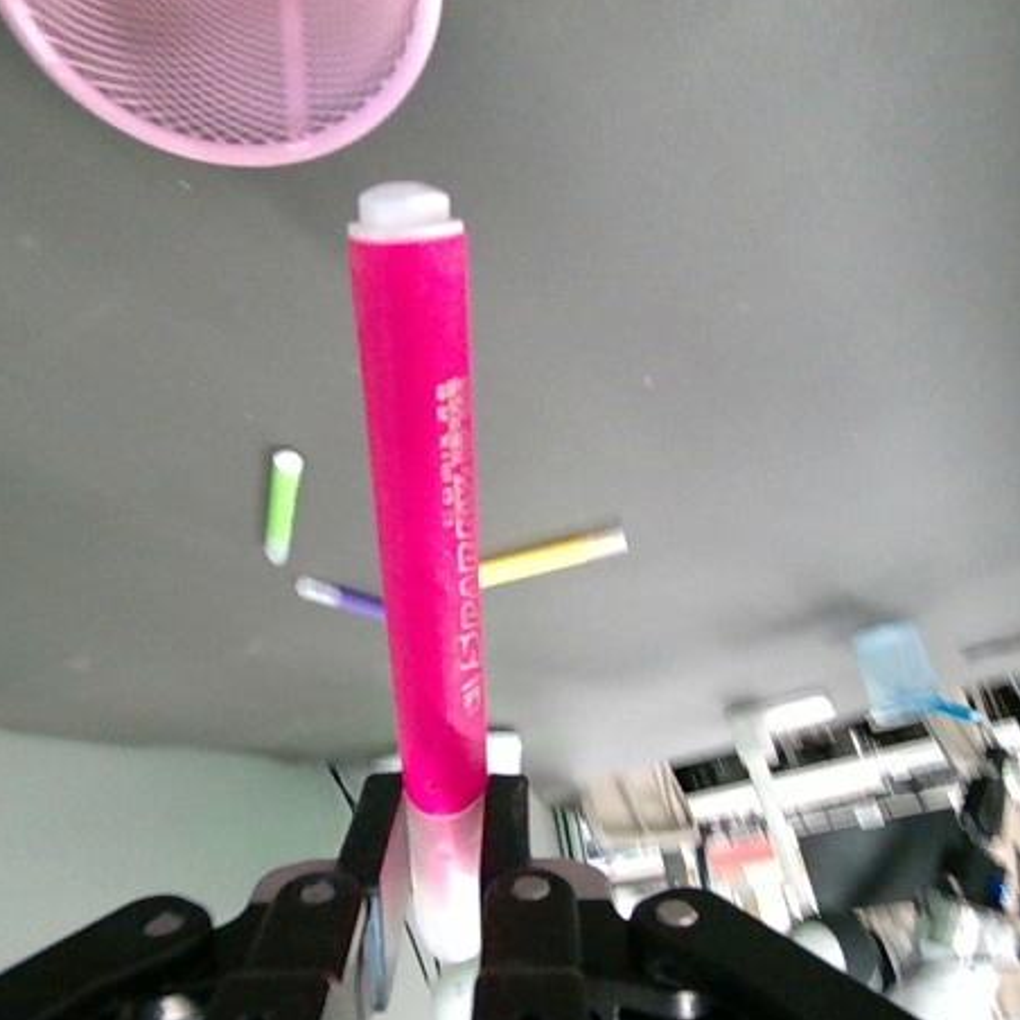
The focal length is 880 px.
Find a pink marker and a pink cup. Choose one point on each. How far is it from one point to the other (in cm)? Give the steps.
Pink marker: at (429, 524), depth ~ 12.0 cm
Pink cup: at (220, 71), depth ~ 22.3 cm
Gap in the image plane ~ 13.3 cm
Depth gap = 22.3 - 12.0 = 10.3 cm
Total distance = sqrt(gap in the image plane**2 + depth gap**2) = sqrt(13.3**2 + 10.3**2) = 16.8 cm
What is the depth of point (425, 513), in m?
0.119
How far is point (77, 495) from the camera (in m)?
0.523
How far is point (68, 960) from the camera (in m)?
0.103
